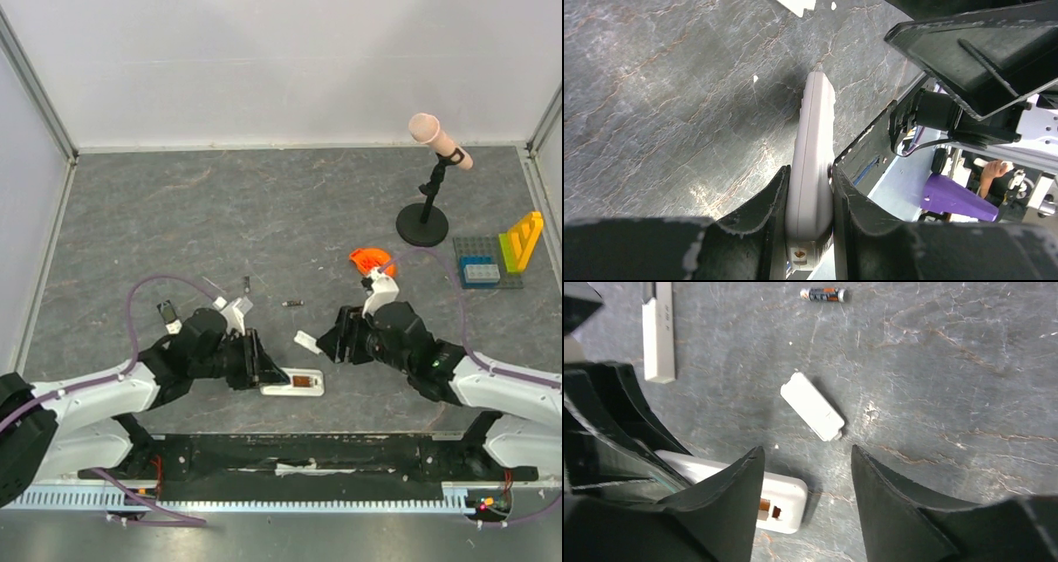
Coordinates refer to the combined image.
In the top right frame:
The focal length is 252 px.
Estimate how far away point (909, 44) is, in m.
0.136
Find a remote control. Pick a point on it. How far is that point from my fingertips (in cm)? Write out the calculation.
Where the fingertips would meet: at (811, 173), depth ≈ 14.9 cm
Remote control: at (815, 134), depth ≈ 13.4 cm
Forward = object depth - fingertip depth = 13.4 - 14.9 = -1.5 cm
Right of the fingertips ≈ 0.3 cm
Down from the fingertips ≈ -2.3 cm
Total distance = √(forward² + right² + down²) = √((-1.5)² + 0.3² + (-2.3)²) = 2.8 cm
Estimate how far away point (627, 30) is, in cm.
10.3
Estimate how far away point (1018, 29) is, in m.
0.127
